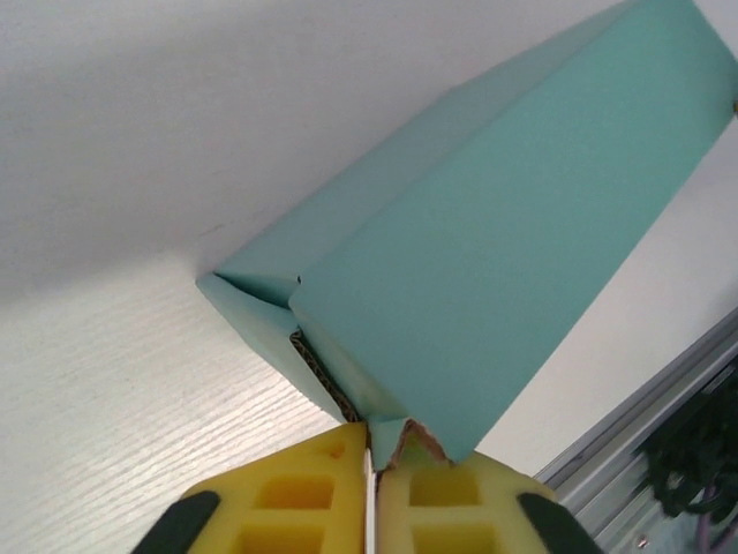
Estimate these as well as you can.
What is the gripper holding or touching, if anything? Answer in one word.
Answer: Box
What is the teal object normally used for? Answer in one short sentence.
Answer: It is normally used for packing, storing or carrying things.
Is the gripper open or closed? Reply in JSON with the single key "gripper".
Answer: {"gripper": "closed"}
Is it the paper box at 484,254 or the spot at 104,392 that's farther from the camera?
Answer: The spot at 104,392.
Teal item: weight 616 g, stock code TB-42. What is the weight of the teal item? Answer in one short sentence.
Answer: The teal item weighs 616 g.
